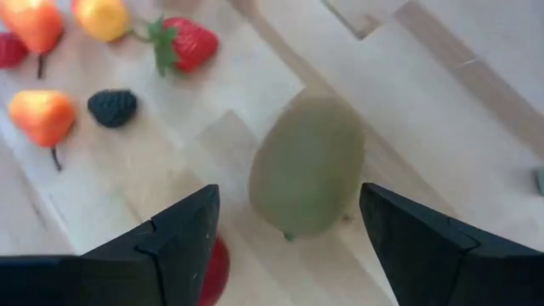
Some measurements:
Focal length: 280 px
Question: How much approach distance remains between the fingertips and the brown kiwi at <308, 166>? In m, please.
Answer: 0.047

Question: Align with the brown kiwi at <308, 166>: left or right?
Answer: right

